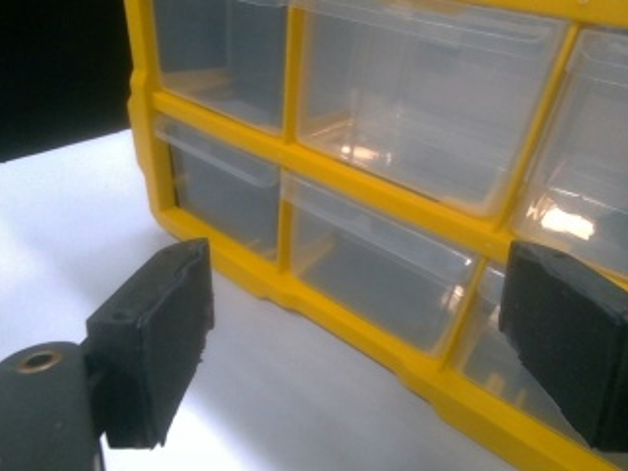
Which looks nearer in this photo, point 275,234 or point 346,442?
point 346,442

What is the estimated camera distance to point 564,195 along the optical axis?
0.545 ft

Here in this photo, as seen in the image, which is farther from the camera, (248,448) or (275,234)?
(275,234)

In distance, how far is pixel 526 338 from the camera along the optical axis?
3.53 inches

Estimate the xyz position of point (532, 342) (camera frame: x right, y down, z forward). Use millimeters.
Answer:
(45, 22, 88)

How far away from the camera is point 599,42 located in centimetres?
13.5

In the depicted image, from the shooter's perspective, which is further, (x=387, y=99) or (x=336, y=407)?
(x=336, y=407)

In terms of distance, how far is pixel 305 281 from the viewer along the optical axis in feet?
0.944

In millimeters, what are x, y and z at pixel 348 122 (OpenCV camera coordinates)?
(17, -57, 217)

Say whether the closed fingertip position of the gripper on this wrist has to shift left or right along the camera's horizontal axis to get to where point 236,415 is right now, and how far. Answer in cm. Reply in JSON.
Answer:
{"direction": "left", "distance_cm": 5.2}

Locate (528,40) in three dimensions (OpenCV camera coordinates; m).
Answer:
(0.074, -0.068, 0.146)

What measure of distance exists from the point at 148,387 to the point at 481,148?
0.529ft

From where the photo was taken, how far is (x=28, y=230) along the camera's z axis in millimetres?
347

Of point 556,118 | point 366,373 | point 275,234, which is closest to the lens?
point 556,118

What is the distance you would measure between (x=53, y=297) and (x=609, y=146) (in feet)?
1.067

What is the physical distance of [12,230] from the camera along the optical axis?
13.60 inches

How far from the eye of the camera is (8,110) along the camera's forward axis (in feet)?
1.468

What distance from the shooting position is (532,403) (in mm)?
213

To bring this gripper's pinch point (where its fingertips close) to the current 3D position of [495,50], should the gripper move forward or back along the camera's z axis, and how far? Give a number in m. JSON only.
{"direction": "forward", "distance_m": 0.043}

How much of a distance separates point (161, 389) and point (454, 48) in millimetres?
163

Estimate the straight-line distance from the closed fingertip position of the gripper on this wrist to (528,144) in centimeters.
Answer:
9.8

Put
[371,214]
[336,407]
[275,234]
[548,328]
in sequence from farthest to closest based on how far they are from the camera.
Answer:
[275,234] > [336,407] > [371,214] > [548,328]

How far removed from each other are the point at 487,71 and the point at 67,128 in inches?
19.10

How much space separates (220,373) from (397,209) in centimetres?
14.3

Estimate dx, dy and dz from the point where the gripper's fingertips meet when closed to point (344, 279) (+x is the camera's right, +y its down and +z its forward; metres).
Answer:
(0.009, 0.021, 0.153)

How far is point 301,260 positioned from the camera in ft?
0.928

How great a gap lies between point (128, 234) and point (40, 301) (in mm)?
87
